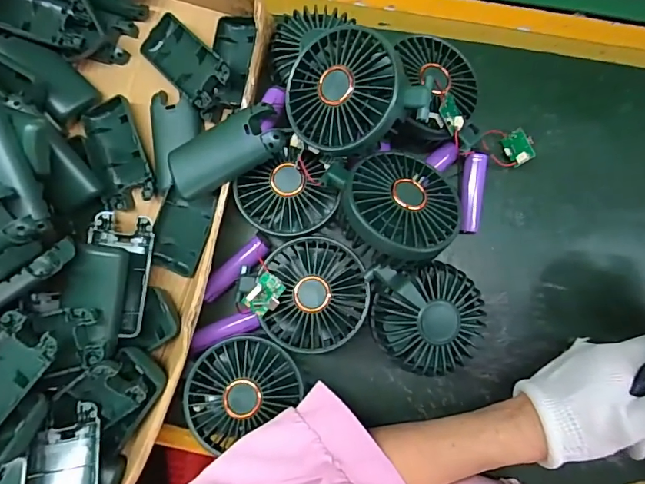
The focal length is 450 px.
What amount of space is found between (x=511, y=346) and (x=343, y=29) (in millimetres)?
282

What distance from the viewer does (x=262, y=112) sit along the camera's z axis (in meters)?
0.332

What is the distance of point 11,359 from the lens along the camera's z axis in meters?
0.336

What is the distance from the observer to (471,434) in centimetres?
29.8

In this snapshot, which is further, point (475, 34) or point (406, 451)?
point (475, 34)

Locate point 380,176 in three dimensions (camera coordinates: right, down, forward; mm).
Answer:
(43, -48, 318)

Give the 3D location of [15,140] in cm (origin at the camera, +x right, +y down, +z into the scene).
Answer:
(-21.2, -7.2, 33.0)

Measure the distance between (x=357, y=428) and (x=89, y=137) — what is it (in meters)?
0.327

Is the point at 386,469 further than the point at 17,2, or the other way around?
the point at 17,2

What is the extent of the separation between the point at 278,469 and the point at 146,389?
113 mm

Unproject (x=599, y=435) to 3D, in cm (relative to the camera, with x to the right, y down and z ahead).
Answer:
(17.3, 12.0, 26.9)

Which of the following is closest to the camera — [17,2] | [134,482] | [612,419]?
[612,419]

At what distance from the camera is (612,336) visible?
0.363 m

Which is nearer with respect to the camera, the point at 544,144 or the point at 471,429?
the point at 471,429

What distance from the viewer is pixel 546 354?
358 mm

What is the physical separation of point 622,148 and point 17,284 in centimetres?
48.5

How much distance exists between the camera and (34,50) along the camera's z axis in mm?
391

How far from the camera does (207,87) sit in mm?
389

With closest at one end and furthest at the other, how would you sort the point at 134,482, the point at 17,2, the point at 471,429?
the point at 471,429 → the point at 134,482 → the point at 17,2

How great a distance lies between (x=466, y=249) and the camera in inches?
14.81

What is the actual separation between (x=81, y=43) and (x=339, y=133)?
245 mm

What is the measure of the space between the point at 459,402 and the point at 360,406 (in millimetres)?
81

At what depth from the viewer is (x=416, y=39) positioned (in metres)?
0.347
